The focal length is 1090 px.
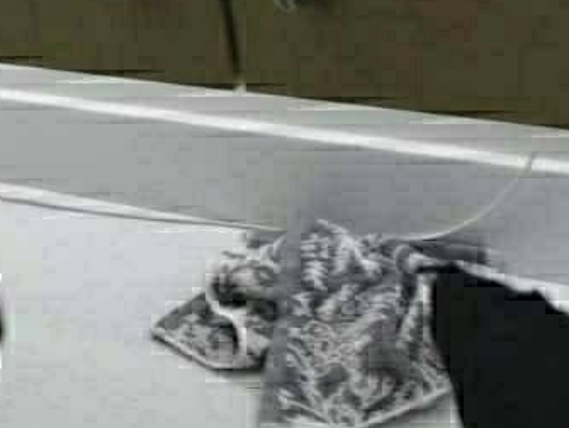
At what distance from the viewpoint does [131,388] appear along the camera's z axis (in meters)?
0.729

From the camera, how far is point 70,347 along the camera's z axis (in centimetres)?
77.4

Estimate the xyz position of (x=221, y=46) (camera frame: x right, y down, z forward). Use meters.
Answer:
(-0.024, -0.064, 0.418)

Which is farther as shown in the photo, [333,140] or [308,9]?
[333,140]

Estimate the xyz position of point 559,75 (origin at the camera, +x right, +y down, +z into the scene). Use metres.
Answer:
(0.091, -0.046, 0.362)

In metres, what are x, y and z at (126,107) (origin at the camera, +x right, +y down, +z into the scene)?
(-0.128, -0.086, 0.886)

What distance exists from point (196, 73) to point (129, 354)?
0.370 metres

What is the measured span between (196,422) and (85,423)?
7.3cm

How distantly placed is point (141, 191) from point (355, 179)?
0.206 metres

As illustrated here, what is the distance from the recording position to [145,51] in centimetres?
43.4

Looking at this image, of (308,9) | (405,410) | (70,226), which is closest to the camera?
(308,9)

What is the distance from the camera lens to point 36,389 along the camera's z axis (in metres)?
0.737

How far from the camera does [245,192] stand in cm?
88.0

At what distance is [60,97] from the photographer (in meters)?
0.913

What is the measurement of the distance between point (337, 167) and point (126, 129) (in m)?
0.189

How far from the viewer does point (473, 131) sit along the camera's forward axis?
0.764 meters

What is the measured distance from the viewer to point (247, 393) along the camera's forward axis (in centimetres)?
71.3

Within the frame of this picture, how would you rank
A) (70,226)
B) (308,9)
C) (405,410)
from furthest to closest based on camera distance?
1. (70,226)
2. (405,410)
3. (308,9)

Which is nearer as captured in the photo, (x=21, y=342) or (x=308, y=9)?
(x=308, y=9)

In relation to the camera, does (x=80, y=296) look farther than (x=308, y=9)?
Yes

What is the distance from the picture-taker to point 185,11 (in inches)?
16.36

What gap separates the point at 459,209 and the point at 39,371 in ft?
1.051

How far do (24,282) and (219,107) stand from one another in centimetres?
20.5
